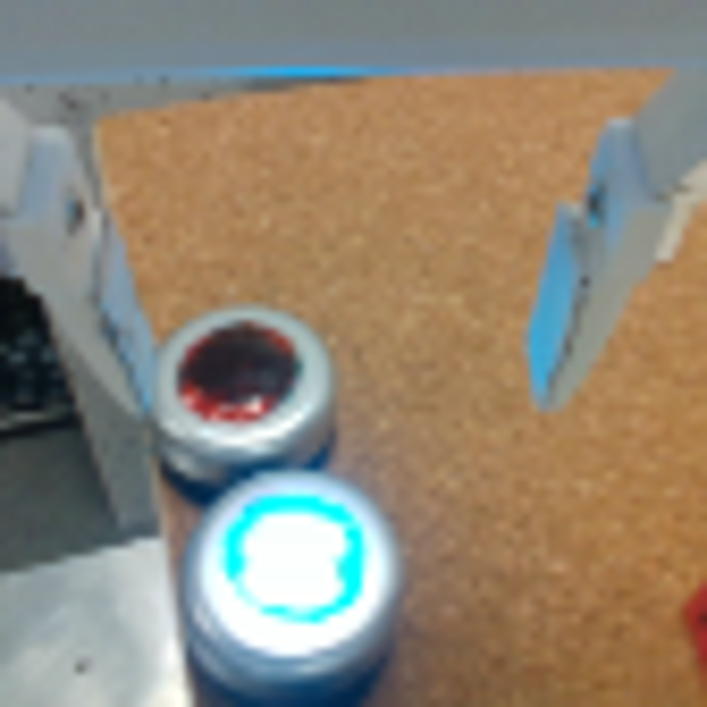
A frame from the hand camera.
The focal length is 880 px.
point column 324, row 172 depth estimate: 431 mm
dist point column 366, row 113 to point column 281, row 399: 215 mm
closer to camera (point column 467, row 164 vs point column 475, row 357): point column 475, row 357
